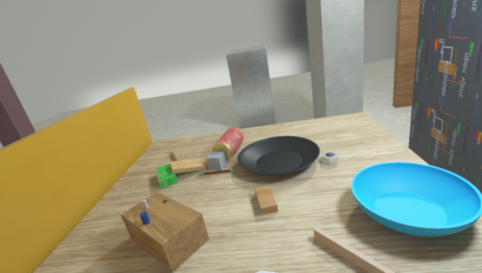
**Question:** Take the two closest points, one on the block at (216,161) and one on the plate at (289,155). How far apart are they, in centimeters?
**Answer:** 4.4 cm

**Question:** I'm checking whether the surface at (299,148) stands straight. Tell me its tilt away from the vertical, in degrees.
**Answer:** 63 deg

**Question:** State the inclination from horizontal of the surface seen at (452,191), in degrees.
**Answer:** 50 deg

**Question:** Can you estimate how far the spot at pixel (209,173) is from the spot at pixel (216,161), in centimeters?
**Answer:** 3.8 cm

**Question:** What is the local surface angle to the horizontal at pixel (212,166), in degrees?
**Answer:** 90 deg

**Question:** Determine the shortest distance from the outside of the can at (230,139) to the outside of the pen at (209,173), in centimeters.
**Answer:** 5.3 cm

